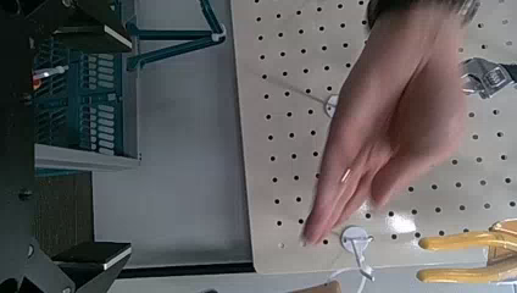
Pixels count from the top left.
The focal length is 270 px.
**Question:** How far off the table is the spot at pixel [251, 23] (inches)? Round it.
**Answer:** Its height is 1 inch.

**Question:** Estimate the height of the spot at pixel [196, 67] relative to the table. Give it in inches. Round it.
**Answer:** Its height is 0 inches.

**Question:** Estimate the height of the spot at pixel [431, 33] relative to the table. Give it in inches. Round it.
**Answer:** Its height is 9 inches.

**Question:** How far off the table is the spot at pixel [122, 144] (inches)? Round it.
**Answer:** It's 4 inches up.

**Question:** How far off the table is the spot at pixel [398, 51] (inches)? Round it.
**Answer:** It's 9 inches up.

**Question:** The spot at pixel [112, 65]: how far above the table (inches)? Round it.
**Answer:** It's 4 inches up.

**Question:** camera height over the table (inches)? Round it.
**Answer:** It's 15 inches up.

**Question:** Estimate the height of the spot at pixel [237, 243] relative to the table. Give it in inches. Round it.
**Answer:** It's 0 inches up.

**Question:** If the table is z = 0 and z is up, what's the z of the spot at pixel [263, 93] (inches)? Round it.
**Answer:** Its height is 1 inch.

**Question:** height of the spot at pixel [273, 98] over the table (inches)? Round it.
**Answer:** It's 1 inch up.

